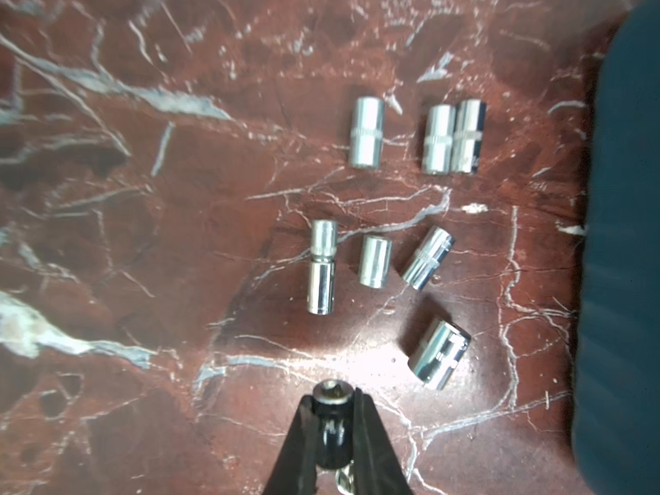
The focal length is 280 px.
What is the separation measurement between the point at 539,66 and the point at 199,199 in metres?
0.15

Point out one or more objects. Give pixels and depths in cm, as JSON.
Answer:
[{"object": "small chrome socket", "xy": [331, 425], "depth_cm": 8.8}]

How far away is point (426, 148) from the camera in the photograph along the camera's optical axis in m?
0.12

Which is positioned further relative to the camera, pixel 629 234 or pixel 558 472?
pixel 558 472

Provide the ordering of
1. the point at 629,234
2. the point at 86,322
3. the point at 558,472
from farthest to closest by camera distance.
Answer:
the point at 558,472 > the point at 86,322 > the point at 629,234

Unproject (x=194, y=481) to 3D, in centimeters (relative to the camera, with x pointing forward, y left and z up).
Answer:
(13.8, 6.5, -10.4)

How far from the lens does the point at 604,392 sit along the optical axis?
11.5cm

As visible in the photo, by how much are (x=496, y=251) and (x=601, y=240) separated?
3.8 cm

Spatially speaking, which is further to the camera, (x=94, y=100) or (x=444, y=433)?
(x=444, y=433)

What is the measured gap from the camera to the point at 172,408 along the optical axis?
132 mm

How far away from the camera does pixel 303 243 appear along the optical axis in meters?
0.12

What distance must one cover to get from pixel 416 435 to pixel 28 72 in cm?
22.0

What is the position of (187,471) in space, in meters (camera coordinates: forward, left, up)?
(0.137, 0.068, -0.099)

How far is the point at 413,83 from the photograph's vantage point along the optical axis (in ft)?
0.39

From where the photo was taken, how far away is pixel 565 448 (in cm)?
14.5

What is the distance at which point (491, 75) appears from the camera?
0.12 m

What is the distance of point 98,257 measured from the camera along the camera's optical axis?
12.2 cm

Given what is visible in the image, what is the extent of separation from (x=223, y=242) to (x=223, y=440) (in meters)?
0.09
